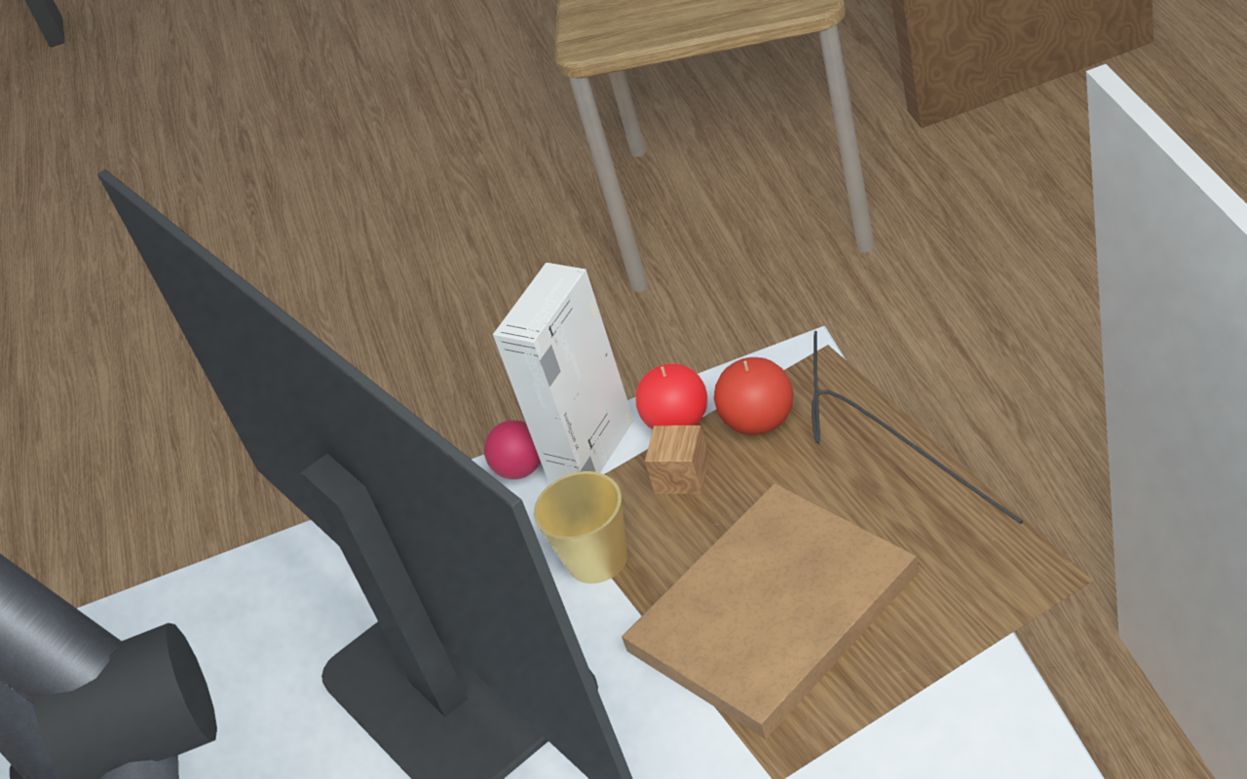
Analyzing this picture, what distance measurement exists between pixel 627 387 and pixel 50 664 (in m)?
1.723

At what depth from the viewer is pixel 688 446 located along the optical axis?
1.597 m

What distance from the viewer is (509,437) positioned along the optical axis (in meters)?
1.646

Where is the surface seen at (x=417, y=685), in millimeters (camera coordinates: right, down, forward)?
(-175, 252, 1495)

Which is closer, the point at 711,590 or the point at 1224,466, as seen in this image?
the point at 711,590

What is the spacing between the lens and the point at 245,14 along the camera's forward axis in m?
3.934

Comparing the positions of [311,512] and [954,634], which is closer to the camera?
[954,634]

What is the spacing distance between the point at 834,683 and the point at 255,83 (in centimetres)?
262.0

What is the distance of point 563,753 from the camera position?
132.9 centimetres

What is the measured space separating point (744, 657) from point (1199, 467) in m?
0.575

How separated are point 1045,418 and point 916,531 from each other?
106.2 cm

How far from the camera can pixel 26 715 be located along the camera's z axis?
124.5 cm

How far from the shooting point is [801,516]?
1.536 m

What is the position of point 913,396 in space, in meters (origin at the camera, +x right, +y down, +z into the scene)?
(0.431, 0.011, 2.613)

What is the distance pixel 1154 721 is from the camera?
6.990 ft

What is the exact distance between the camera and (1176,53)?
3.062m

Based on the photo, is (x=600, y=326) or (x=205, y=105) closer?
(x=600, y=326)

